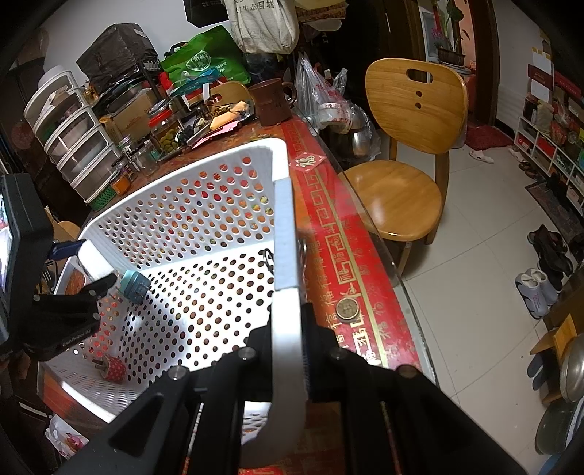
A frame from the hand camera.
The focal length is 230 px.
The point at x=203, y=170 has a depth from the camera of 19 cm.
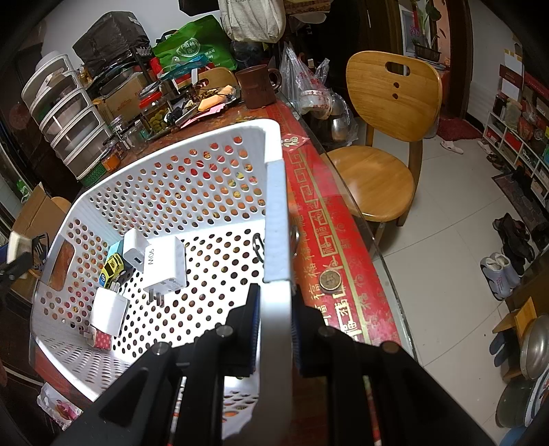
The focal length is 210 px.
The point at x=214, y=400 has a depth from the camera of 4 cm.
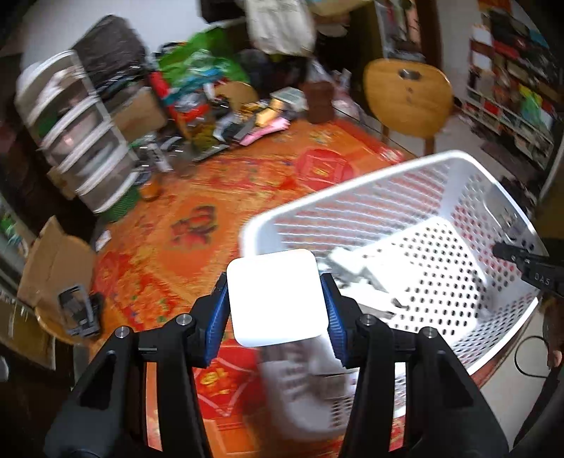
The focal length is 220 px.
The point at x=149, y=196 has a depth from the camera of 56 cm.
